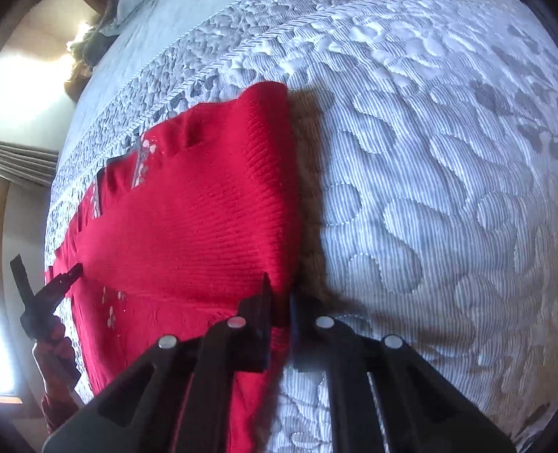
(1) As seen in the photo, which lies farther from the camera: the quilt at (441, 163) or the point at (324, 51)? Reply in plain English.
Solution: That's the point at (324, 51).
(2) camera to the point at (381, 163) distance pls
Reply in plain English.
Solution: It's 9.6 cm away.
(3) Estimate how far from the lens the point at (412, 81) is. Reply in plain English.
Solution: The camera is 9.1 cm from the point at (412, 81).
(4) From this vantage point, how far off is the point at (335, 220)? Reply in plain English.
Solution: Around 10.6 cm.
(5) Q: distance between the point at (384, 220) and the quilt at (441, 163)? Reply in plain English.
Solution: About 4.2 cm, straight-line.
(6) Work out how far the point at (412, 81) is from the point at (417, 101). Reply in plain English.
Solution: They're about 1.6 cm apart.
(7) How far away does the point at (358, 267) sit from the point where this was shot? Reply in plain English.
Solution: 9.6 cm.
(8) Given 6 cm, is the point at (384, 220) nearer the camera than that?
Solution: No
